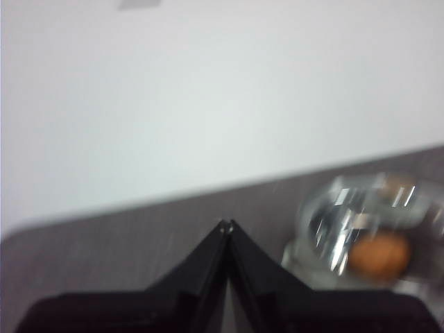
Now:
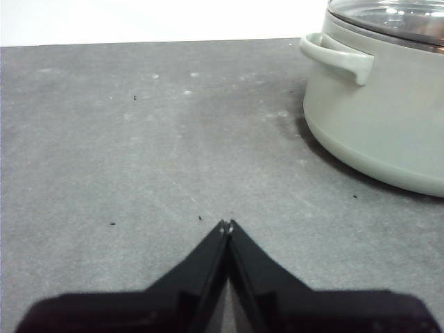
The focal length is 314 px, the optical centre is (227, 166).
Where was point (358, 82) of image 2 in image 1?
hidden
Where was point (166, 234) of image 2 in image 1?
out of view
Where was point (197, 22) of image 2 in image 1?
[192, 179]
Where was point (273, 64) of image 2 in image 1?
[260, 215]
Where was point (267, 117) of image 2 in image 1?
hidden
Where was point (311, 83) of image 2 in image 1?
hidden
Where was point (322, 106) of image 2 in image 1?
hidden
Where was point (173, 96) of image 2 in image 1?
hidden
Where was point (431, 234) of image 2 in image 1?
out of view
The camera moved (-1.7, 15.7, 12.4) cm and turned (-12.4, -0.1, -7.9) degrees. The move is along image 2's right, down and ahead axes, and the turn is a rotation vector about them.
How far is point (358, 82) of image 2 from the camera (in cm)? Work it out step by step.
Match in image 1: hidden, so can't triangulate
Depth ~ 26.3 cm
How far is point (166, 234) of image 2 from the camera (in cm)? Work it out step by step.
Match in image 1: out of view, so can't triangulate
Depth ~ 25.7 cm
